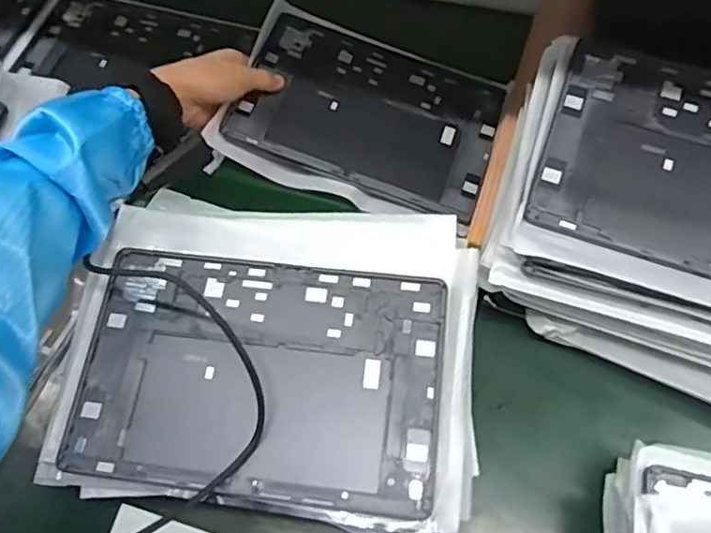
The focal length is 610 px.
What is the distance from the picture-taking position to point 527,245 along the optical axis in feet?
1.426

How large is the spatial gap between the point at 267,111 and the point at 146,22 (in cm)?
22.4

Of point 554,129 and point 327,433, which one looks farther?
point 554,129

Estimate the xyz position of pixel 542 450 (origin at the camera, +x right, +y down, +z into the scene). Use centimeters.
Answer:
(14.7, 14.4, 48.1)

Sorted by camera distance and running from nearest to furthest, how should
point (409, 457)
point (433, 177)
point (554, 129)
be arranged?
point (409, 457) → point (554, 129) → point (433, 177)

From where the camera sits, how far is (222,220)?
1.611 ft

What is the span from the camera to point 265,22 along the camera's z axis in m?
0.621

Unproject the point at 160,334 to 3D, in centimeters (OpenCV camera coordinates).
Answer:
(-14.4, 5.1, 44.9)

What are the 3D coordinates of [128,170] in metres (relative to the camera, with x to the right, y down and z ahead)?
(-0.173, -0.073, 0.463)

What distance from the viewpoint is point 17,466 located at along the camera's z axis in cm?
48.5

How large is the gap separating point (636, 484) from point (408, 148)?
1.146 feet

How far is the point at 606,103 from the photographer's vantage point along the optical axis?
0.475 metres

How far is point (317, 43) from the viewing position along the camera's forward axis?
2.075 ft

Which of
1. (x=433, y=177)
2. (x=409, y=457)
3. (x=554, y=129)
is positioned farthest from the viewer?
(x=433, y=177)

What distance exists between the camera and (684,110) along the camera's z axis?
0.473 m

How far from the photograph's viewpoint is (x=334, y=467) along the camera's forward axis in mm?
412

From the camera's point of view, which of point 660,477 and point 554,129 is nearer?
point 660,477

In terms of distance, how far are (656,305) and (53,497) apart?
18.87 inches

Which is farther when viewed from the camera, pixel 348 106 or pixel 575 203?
pixel 348 106

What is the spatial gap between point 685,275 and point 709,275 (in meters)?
0.017

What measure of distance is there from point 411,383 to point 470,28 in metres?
0.504

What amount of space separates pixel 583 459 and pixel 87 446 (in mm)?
369

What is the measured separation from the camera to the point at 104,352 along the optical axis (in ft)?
1.468
